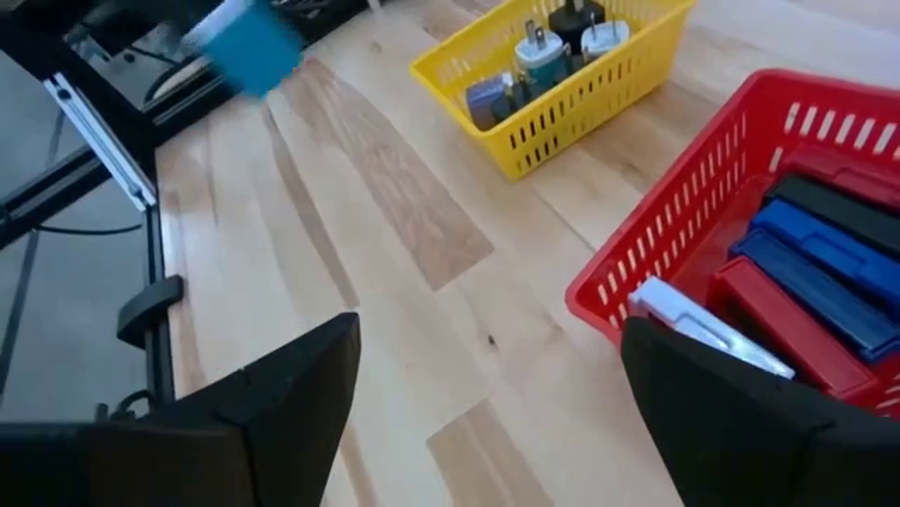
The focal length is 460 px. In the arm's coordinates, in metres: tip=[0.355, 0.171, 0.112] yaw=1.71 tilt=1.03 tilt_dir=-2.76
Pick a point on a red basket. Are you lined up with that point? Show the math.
Red basket: at (792, 110)
Where the gripper would land if lowered straight down: (578, 451)
Error right in the image: about 0.127 m
Error up in the image: about 0.132 m
Image right, in the arm's axes = (cos(yaw), sin(yaw)) = (cos(1.71), sin(1.71)) = (-0.139, 0.990)
Image up, in the arm's axes = (-sin(yaw), cos(yaw)) = (-0.990, -0.139)
Move = error right * image right + error up * image up = 0.127 * (-0.139, 0.990) + 0.132 * (-0.990, -0.139) = (-0.148, 0.107) m
Target = tip + move = (0.355, 0.171) + (-0.148, 0.107) = (0.207, 0.278) m
Distance to move = sqrt((-0.148)^2 + 0.107^2) = 0.183 m
Lined up (within 0.02 m)? 0.183 >= 0.02, so no
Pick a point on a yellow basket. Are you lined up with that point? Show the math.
Yellow basket: at (476, 55)
Where the gripper would land if lowered straight down: (578, 451)
Error right in the image: about -0.026 m
Error up in the image: about 0.268 m
Image right, in the arm's axes = (cos(yaw), sin(yaw)) = (cos(1.71), sin(1.71)) = (-0.139, 0.990)
Image up, in the arm's axes = (-sin(yaw), cos(yaw)) = (-0.990, -0.139)
Move = error right * image right + error up * image up = -0.026 * (-0.139, 0.990) + 0.268 * (-0.990, -0.139) = (-0.262, -0.063) m
Target = tip + move = (0.355, 0.171) + (-0.262, -0.063) = (0.093, 0.108) m
Distance to move = sqrt((-0.262)^2 + (-0.063)^2) = 0.269 m
Lined up (within 0.02 m)? 0.269 >= 0.02, so no
